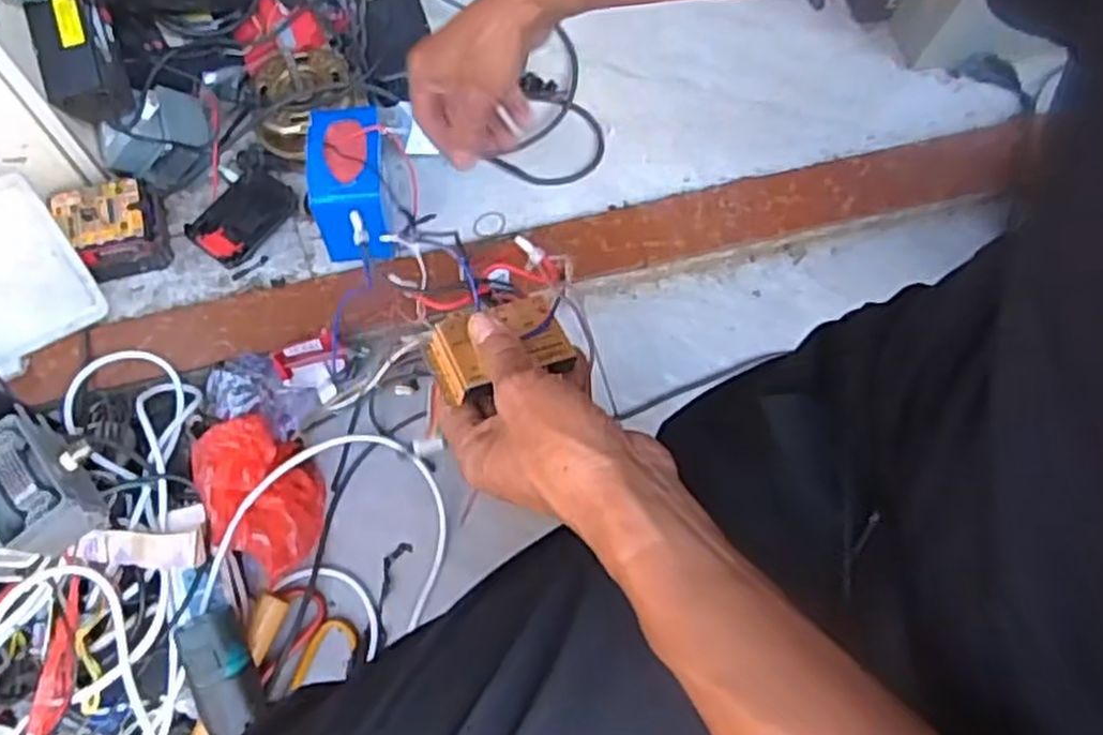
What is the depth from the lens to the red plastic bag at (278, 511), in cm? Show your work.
Edges: (195, 440), (315, 550)
Actual size across the view ≈ 15.3 cm
Apparent size = √((315 - 195)² + (550 - 440)²) = 163 px
Focal length ≈ 820 px
Depth = focal length × actual size / apparent size = 820 × 15.3 / 163 = 77.0 cm
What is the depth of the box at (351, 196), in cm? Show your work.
Edges: (336, 109), (359, 264)
Actual size across the view ≈ 15.9 cm
Apparent size = √((359 - 336)² + (264 - 109)²) = 157 px
Depth = focal length × actual size / apparent size = 820 × 15.9 / 157 = 83.0 cm
